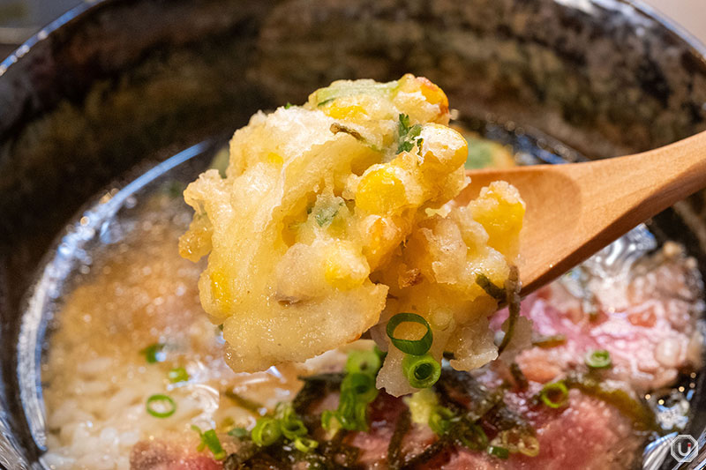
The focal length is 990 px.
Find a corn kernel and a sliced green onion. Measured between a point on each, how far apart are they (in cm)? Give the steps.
Corn kernel: at (499, 215), depth ≈ 15.8 cm
Sliced green onion: at (410, 343), depth ≈ 15.0 cm
Offset in the image plane ≈ 2.4 cm
Depth offset = 15.8 - 15.0 = 0.8 cm
Distance = √(offset in the image plane² + depth offset²) = √(2.4² + 0.8²) = 2.5 cm
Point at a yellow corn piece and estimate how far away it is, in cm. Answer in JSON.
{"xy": [381, 190], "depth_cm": 14.3}
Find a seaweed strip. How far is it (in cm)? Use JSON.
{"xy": [511, 306], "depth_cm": 16.0}
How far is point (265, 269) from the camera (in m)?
0.148
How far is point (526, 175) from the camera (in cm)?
18.5
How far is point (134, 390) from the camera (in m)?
0.187
